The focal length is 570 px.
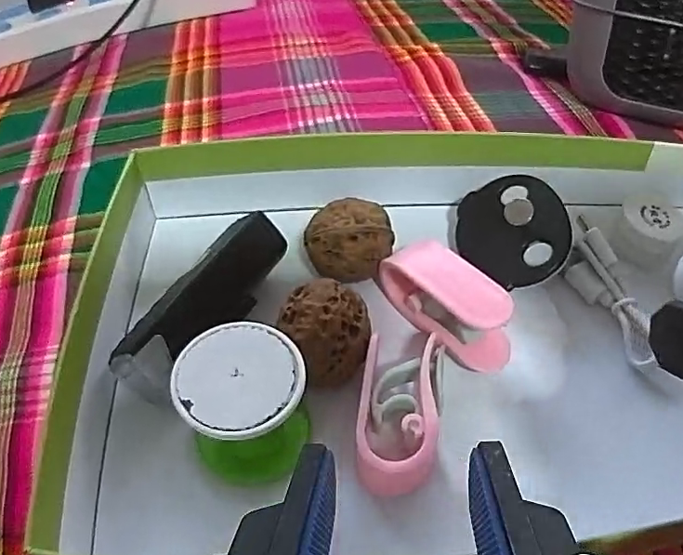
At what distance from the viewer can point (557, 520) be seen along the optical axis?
0.087 meters

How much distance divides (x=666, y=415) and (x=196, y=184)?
18.6cm

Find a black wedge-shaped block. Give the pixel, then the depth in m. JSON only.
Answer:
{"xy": [206, 295], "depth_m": 0.165}

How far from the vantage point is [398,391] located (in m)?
0.160

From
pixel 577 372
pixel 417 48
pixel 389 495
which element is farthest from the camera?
pixel 417 48

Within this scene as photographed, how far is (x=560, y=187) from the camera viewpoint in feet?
0.706

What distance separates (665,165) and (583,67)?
8.3 centimetres

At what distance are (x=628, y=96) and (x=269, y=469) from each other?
0.245 metres

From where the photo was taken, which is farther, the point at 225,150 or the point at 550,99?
the point at 550,99

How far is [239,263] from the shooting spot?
174 millimetres

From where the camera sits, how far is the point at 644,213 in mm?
195

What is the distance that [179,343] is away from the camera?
157mm

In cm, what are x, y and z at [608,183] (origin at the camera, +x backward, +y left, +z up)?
(-21.4, -10.8, 4.0)

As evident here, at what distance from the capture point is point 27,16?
350mm

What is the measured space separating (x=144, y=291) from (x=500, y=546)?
156 millimetres

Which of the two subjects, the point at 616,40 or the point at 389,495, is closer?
the point at 389,495

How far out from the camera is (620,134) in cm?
26.5

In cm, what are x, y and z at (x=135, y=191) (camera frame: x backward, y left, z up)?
(-20.0, 7.6, 3.2)
